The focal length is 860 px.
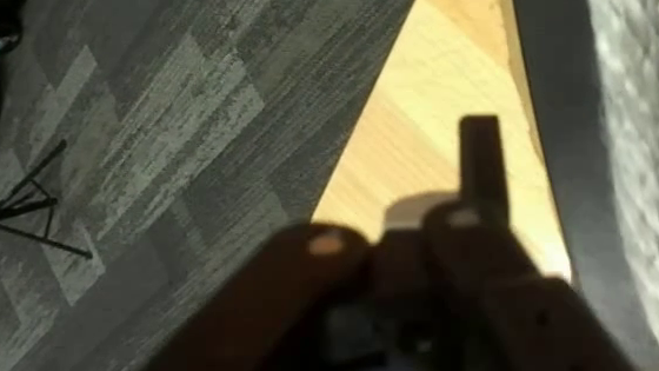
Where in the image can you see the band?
(643, 61)

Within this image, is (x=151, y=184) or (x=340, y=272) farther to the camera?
(x=151, y=184)

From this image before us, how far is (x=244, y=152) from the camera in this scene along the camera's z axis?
2.011 m

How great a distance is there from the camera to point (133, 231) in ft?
8.125

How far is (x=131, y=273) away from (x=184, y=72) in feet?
2.332

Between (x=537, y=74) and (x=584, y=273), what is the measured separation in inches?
1.91

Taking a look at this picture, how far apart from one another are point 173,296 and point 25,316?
3.272 ft

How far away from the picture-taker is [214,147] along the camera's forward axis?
2.087m

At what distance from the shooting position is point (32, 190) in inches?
112.82

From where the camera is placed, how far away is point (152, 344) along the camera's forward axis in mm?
2567

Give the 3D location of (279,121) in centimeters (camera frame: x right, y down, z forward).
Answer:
(-10.2, -13.7, 188.3)

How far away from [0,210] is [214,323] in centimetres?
288.4

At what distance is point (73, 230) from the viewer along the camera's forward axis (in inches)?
108.44

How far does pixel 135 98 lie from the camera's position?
2.297 meters

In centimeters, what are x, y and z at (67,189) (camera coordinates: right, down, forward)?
(-75.3, 0.6, 270.6)

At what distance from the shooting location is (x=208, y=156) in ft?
6.952

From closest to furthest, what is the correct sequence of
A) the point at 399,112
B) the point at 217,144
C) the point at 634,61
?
1. the point at 634,61
2. the point at 399,112
3. the point at 217,144

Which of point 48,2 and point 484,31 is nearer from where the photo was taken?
point 484,31
